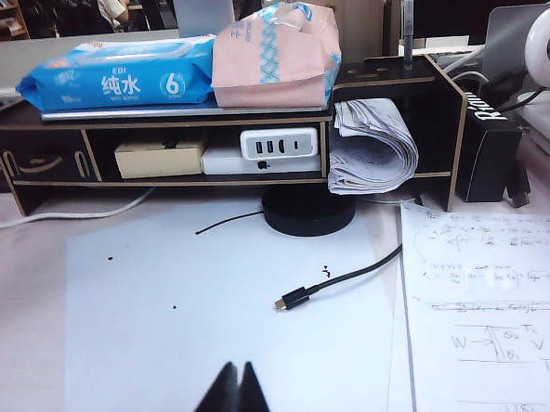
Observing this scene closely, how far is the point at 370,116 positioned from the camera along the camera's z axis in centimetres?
38.4

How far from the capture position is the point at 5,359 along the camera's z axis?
30.7 centimetres

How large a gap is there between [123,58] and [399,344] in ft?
1.204

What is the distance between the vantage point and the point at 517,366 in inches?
10.43

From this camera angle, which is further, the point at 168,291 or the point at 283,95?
the point at 283,95

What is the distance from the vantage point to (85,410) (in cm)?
26.5

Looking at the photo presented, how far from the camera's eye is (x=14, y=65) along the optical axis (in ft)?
2.106

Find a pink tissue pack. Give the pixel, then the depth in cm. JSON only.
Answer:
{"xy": [276, 55], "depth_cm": 38.5}

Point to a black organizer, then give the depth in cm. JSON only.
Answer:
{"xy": [45, 160], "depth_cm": 45.0}

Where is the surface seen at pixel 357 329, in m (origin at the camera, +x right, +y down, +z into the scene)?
(0.059, 0.089, 0.303)

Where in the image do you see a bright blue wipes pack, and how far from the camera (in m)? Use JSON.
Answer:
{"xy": [119, 72], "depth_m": 0.409}

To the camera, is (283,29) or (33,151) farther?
(33,151)

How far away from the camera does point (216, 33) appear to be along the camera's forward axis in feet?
1.704

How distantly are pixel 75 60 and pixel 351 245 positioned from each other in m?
0.336

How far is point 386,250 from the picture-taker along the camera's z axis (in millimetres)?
383

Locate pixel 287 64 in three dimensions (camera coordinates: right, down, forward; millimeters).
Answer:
(11, -127, 379)

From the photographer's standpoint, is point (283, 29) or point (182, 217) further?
point (182, 217)

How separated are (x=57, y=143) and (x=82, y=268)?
140 mm

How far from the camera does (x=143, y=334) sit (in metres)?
0.317

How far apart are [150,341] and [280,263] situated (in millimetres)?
126
